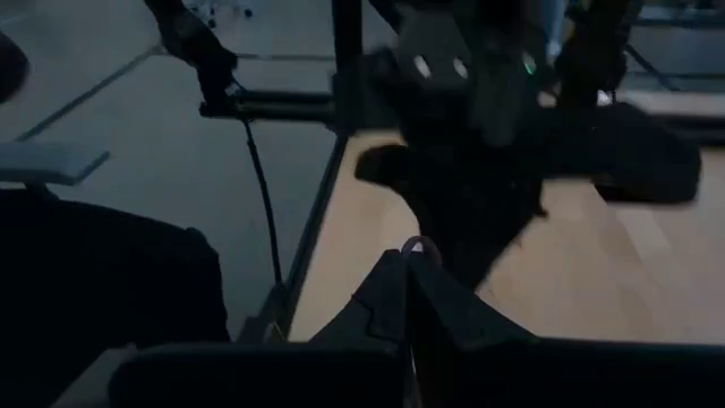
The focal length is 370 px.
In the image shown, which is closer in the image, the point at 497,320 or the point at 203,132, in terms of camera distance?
the point at 497,320

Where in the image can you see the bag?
[418, 245]

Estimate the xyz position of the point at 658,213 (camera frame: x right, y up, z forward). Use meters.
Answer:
(0.382, -0.011, 0.473)

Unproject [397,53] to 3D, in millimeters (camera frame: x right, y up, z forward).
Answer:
(13, 62, 150)

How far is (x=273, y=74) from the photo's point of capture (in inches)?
94.23

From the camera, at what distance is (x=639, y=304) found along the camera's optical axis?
1.241 ft

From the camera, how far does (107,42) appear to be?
2.872 metres

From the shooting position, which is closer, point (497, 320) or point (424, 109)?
point (497, 320)

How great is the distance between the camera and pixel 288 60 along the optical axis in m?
2.565

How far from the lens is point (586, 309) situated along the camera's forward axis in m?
0.375

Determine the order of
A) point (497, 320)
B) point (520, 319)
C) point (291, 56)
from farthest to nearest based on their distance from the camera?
point (291, 56), point (520, 319), point (497, 320)

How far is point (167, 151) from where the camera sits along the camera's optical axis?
180.2cm

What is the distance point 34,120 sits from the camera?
2020 millimetres

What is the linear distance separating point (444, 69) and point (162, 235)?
1.731ft

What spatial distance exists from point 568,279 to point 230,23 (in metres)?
3.487

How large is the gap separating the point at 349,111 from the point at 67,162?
63.1 centimetres

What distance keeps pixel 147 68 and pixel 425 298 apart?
3.037 metres

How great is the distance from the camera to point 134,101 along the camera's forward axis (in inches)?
85.99
